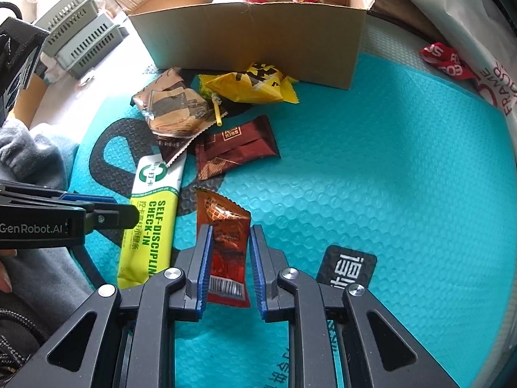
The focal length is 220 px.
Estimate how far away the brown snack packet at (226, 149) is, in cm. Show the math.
Physical size: about 6.5 cm
Endpoints: (196, 159), (273, 135)
Size in the image = sqrt((273 - 196)^2 + (159 - 135)^2) = 81 px
Depth = focal length * physical size / size in the image = 220 * 6.5 / 81 = 17.7 cm
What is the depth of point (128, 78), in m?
0.26
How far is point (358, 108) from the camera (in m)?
0.17
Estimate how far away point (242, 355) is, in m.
0.12
